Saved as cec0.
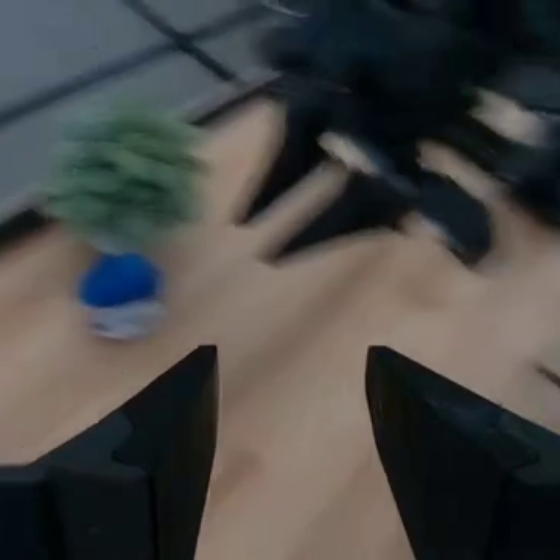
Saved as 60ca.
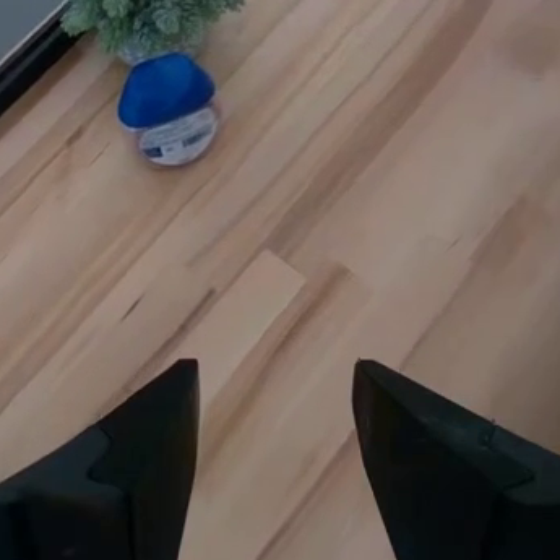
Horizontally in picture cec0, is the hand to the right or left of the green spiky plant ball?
right
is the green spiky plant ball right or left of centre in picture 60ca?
left
